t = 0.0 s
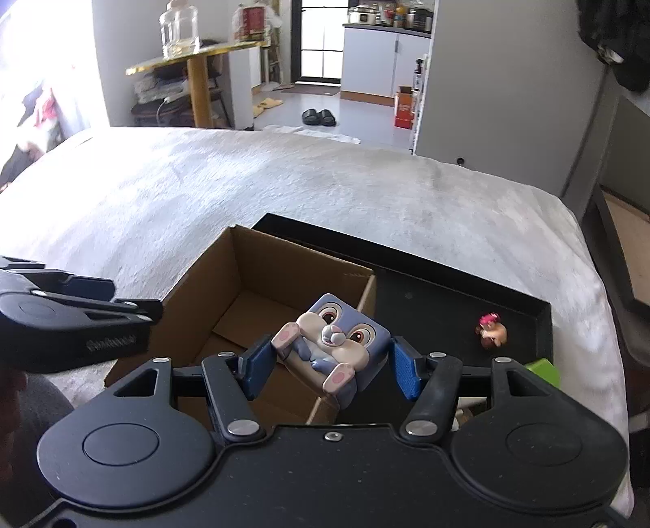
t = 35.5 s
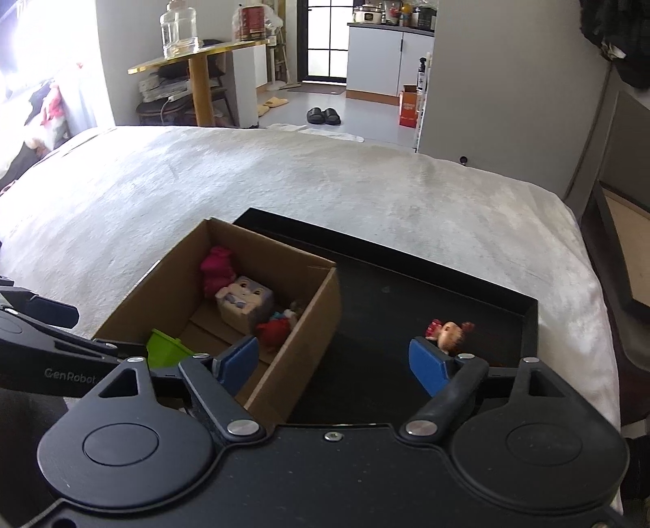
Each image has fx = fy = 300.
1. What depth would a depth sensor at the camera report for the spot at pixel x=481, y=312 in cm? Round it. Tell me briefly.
Somewhere near 32 centimeters.
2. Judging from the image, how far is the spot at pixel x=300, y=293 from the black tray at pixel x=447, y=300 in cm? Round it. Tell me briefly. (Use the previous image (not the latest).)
18 centimeters or so.
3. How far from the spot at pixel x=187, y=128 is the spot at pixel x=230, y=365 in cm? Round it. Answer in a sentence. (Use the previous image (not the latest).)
My estimate is 89 centimeters.
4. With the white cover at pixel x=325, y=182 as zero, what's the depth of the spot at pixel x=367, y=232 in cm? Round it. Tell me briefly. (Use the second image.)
Looks like -10 centimeters.
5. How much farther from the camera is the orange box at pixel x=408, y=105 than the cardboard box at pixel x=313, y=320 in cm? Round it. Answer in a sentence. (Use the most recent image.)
The orange box at pixel x=408, y=105 is farther by 158 centimeters.
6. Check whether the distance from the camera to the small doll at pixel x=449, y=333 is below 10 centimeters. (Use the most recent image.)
no
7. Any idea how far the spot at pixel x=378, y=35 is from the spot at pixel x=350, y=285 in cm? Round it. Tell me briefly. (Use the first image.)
Somewhere around 251 centimeters.
